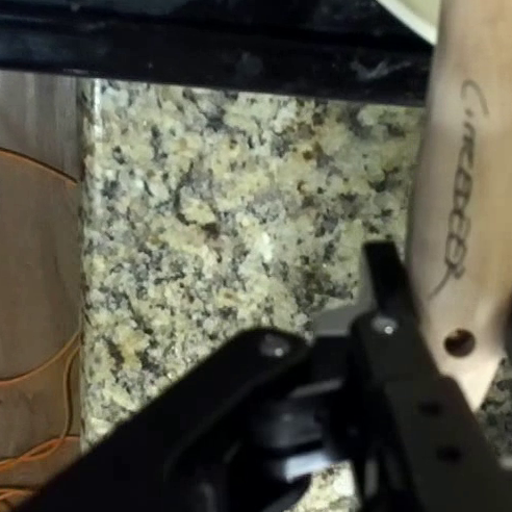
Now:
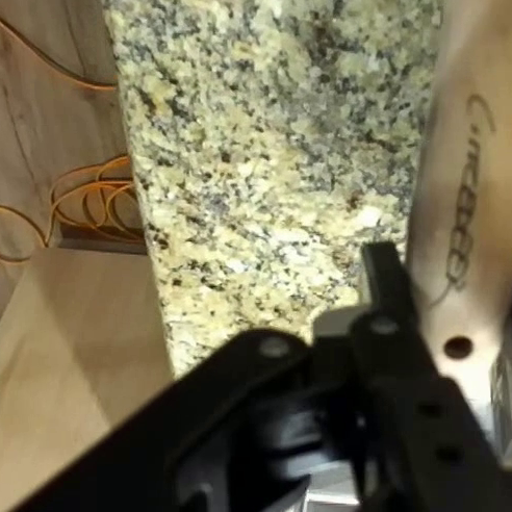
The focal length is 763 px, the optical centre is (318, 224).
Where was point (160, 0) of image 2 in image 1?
[147, 244]
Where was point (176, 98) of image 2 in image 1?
[148, 350]
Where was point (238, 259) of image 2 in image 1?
out of view
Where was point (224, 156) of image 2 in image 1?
hidden
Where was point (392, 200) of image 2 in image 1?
hidden
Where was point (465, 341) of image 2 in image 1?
moved
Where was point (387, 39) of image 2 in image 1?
hidden
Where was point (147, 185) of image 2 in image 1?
hidden
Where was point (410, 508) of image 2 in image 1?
on the gripper
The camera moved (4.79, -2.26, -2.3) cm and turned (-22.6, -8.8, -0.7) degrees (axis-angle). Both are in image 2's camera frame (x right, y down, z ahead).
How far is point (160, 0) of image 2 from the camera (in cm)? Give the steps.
Match in image 1: (147, 244)
Lens distortion: small
Corrected for the turn = (147, 244) rotated by (22.6, 8.8, 0.7) degrees = (262, -69)
Shift in x = 262 - 160 = 102 px
Pixels from centre = 262 - 318 = -56 px
Depth = (focal length * move right - pixels from centre * move ahead) / shift = (763 * 4.79 - (-56) * (-2.3)) / 102 = (3654.77 - 128.8) / 102 = 3525.97 / 102 = 34.6 cm
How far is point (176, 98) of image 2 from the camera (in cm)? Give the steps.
Match in image 1: (148, 350)
Lens distortion: small
Corrected for the turn = (148, 350) rotated by (22.6, 8.8, 0.7) degrees = (268, 43)
Shift in x = 268 - 176 = 92 px
Pixels from centre = 268 - 318 = -50 px
Depth = (focal length * move right - pixels from centre * move ahead) / shift = (763 * 4.79 - (-50) * (-2.3)) / 92 = (3654.77 - 115) / 92 = 3539.77 / 92 = 38.5 cm
